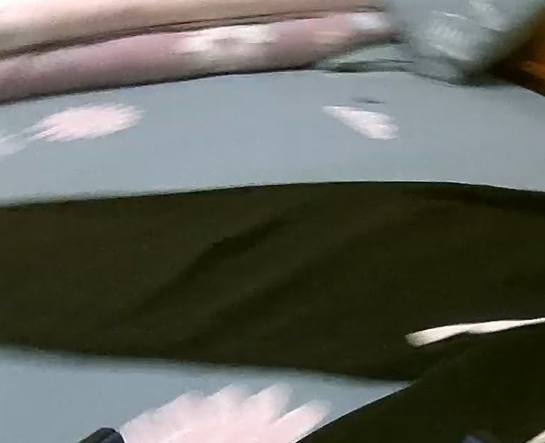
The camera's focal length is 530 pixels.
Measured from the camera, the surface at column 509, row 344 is 32 cm away.
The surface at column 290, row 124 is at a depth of 72 cm.
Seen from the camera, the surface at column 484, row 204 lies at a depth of 51 cm.
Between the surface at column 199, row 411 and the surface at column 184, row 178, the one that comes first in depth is the surface at column 199, row 411.
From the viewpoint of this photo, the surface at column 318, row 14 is 102 cm away.
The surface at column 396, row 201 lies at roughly 51 cm from the camera.
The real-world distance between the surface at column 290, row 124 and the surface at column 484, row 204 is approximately 31 cm.
